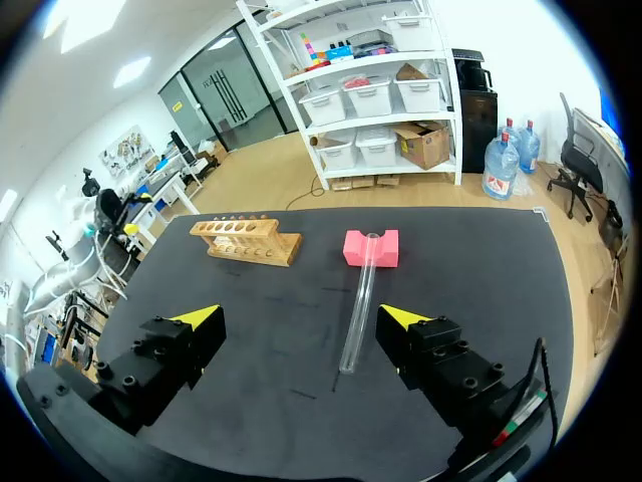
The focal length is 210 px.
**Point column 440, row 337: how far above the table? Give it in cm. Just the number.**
19.7

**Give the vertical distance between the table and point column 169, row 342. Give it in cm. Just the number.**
23.2

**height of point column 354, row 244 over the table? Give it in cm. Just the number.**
3.8

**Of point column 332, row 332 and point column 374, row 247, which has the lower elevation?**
point column 332, row 332

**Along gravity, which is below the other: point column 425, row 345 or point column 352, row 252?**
point column 352, row 252

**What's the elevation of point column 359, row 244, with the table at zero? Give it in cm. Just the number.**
3.5

